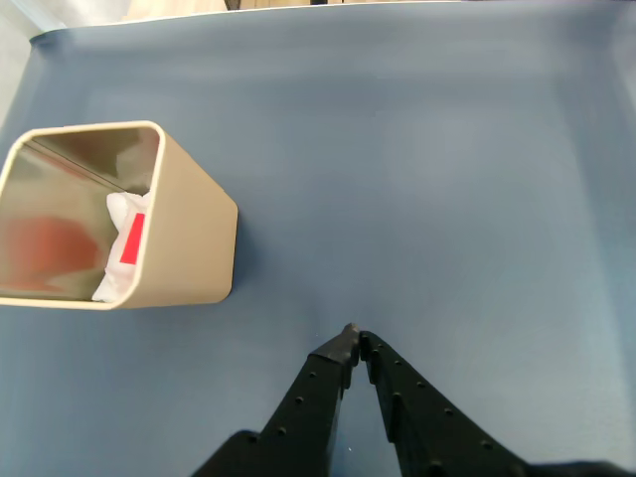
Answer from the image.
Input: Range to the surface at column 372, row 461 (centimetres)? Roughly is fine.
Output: 16
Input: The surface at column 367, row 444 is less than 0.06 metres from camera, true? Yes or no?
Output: no
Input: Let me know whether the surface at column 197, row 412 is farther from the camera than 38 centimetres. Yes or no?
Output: no
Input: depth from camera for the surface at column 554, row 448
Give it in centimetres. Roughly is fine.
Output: 15
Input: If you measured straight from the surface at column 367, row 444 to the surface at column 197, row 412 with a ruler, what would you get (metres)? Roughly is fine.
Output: 0.12
